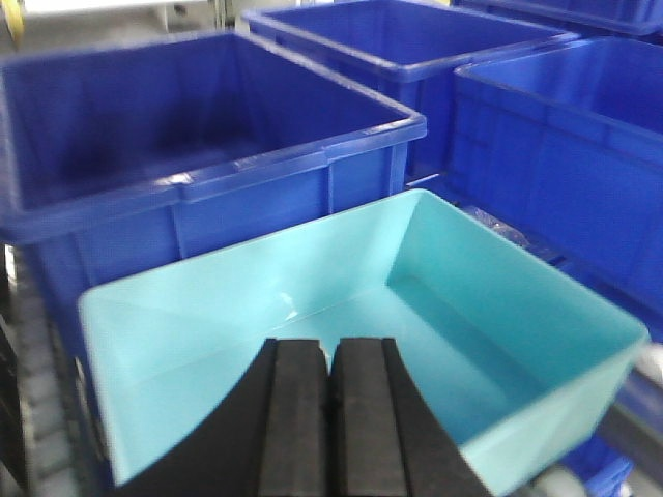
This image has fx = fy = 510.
So how far away from us is the bin at pixel (497, 310) in this picture? No need to be exact. Answer in a sentence.
Answer:
Its depth is about 46 cm.
What's the camera's distance to the spot at (84, 231)? No need to be exact. Tell me briefly.
Answer:
39 cm from the camera.
What's the z-distance of the spot at (449, 467) from the camera? No need to be exact. Answer in a sentence.
Answer:
I'd estimate 8 cm.
I'd like to know the distance between the bin at pixel (497, 310) and the spot at (563, 120). No need to be exact. Tell me briefly.
Answer:
Around 22 cm, point to point.
Can you tell me which is farther away, the spot at (116, 464) or the spot at (315, 233)? Tell me briefly.
Answer:
Probably the spot at (315, 233).
Of the spot at (470, 371) and the spot at (563, 120), which is a longer way from the camera? Answer in a sentence.
Answer:
The spot at (563, 120) lies farther out.
Taking 100 cm as the threshold, is the spot at (130, 247) beyond it from the camera? (Y/N)
Answer:
N.
